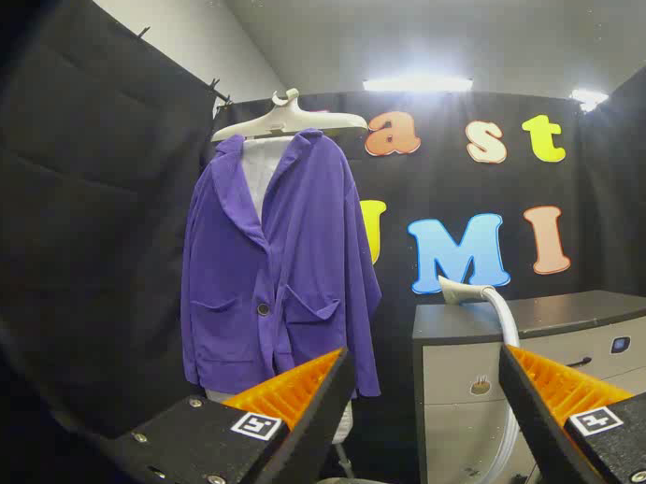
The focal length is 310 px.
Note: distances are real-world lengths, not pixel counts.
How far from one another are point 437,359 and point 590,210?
0.924 m

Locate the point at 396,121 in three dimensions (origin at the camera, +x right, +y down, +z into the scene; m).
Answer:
(0.287, -0.592, 1.185)

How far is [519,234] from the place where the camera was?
921 millimetres

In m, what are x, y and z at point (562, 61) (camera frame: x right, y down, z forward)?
(1.912, -1.845, 1.589)

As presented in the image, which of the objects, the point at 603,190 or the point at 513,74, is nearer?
the point at 603,190

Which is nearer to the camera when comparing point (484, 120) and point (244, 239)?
point (244, 239)

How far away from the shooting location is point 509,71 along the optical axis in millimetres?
1999

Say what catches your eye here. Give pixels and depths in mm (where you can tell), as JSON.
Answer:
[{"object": "cabinet", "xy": [546, 340], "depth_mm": 378}, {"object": "purple jacket", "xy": [279, 271], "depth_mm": 541}, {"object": "pale hanger", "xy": [288, 118]}]

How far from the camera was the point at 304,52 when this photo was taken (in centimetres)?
232.6

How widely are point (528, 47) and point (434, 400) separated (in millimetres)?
2828

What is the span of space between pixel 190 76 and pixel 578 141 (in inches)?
72.23

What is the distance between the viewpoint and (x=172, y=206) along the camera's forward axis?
1.118m

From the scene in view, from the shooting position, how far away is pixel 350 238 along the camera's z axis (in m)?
0.568

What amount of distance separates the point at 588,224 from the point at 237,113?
1.645m

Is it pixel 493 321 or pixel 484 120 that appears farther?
pixel 484 120

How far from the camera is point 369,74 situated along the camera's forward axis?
8.347 feet

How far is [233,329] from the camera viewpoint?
551mm

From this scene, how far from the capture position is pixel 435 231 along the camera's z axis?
1.033 metres
